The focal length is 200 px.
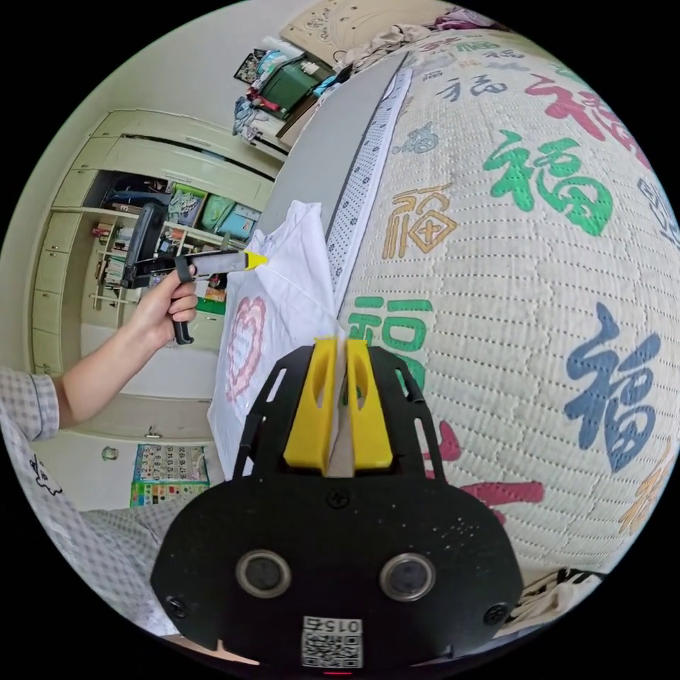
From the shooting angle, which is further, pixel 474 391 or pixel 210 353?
pixel 210 353

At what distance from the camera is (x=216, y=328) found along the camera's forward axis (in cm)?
245.6

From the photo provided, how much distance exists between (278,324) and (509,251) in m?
0.35

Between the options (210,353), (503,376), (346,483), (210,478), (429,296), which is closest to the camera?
(346,483)

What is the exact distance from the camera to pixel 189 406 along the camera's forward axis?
2.79m

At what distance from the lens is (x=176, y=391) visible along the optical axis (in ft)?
8.94

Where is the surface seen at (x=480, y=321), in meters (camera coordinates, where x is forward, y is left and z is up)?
(0.133, -0.108, 0.020)

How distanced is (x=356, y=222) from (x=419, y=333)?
0.19 metres

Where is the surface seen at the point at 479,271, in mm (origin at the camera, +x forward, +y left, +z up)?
(134, -113, 61)

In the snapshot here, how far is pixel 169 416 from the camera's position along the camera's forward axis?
7.604 ft

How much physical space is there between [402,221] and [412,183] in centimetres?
6.3

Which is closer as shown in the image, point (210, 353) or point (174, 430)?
point (174, 430)

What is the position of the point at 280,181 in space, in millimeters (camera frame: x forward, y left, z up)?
(633, 252, 673)

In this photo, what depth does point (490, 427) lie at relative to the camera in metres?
0.12

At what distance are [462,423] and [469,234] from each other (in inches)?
6.37

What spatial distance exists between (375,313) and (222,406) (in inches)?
27.15

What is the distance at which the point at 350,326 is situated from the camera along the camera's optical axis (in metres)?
0.25

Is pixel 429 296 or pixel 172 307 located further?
pixel 172 307

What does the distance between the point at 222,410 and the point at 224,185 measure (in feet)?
9.38

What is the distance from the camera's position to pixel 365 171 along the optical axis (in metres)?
0.25

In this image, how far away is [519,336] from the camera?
0.356 ft

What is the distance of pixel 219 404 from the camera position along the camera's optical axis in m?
0.70

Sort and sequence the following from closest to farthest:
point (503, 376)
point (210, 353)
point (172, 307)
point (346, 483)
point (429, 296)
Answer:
point (346, 483) < point (503, 376) < point (429, 296) < point (172, 307) < point (210, 353)
